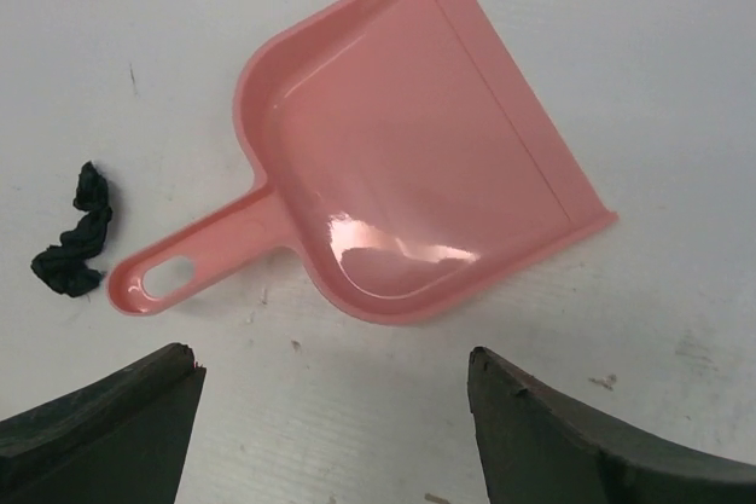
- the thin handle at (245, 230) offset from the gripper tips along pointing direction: 8.4 cm
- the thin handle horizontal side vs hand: Left
